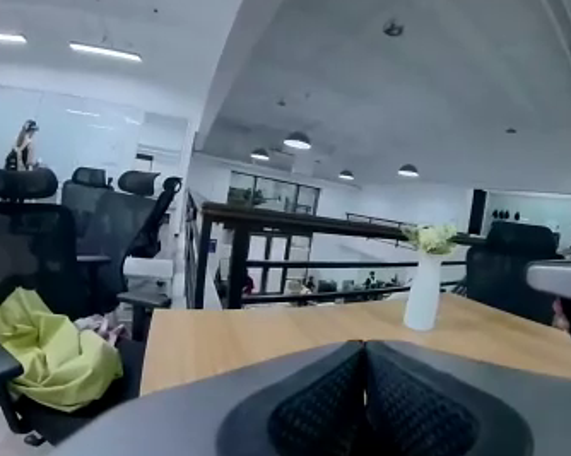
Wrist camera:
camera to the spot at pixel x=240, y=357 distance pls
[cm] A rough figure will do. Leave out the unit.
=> 50
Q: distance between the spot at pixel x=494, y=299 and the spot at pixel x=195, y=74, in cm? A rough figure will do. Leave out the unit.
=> 537
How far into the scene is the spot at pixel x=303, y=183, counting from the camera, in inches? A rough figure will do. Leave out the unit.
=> 290
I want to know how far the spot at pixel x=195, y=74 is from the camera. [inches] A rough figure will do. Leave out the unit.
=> 172
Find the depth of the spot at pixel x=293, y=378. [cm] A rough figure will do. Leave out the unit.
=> 8
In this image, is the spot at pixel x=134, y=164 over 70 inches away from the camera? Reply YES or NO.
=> YES.
